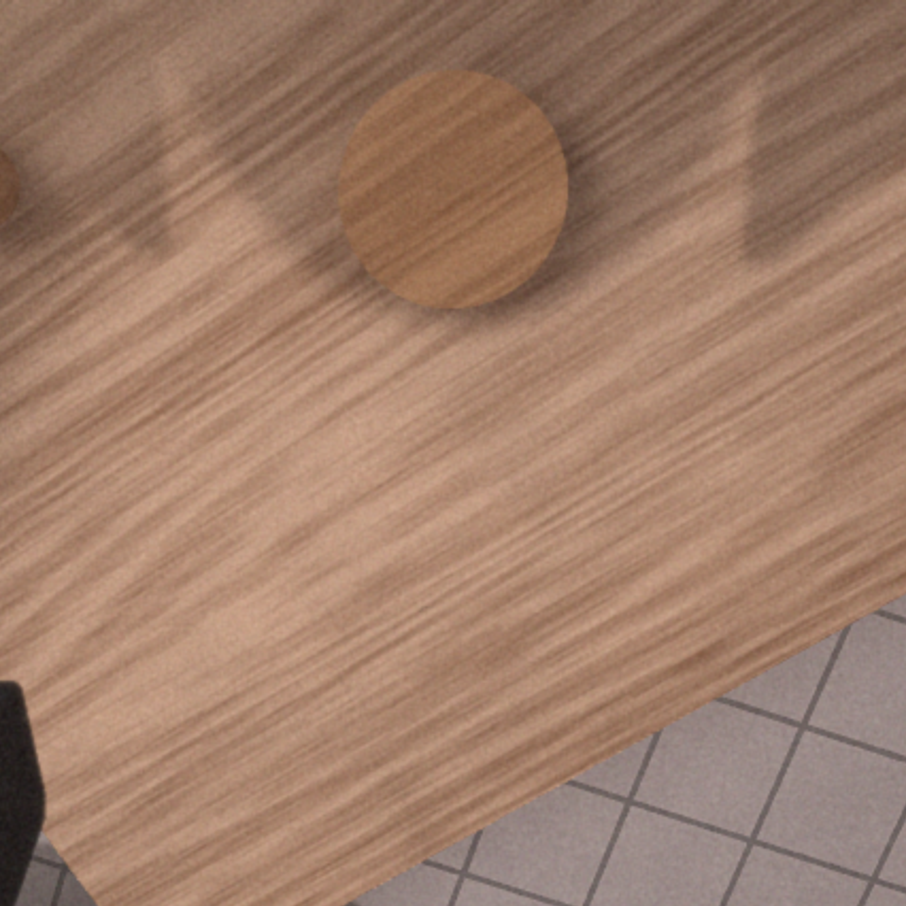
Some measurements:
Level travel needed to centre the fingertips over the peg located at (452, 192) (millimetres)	49
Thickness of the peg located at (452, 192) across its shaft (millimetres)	30
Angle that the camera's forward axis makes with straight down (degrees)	9
